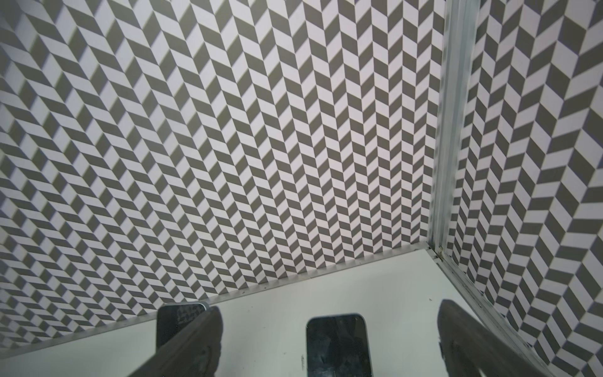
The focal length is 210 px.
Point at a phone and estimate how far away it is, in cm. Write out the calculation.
Location: (336, 335)
Edges: (306, 346), (368, 345)
Span in pixels = sqrt((368 - 306)^2 + (346 - 345)^2) = 62 px
Physical span ≈ 6.8 cm
Depth = focal length * physical span / span in pixels = 210 * 6.8 / 62 = 23.0 cm
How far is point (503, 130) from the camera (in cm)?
32.3
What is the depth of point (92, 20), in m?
0.279
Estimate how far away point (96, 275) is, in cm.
45.2
